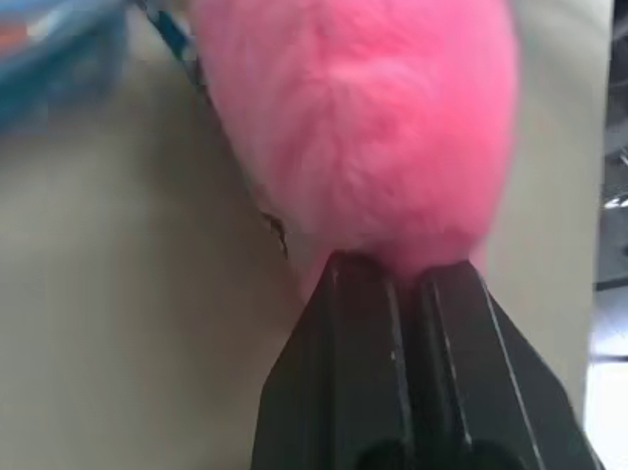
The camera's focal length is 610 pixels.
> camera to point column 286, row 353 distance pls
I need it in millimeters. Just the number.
73
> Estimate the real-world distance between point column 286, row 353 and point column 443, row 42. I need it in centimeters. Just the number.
4.5
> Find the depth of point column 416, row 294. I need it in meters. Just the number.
0.074
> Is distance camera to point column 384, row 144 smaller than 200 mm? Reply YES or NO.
YES
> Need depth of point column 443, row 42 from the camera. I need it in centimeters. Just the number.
8.0
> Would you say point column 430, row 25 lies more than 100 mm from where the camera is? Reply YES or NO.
NO
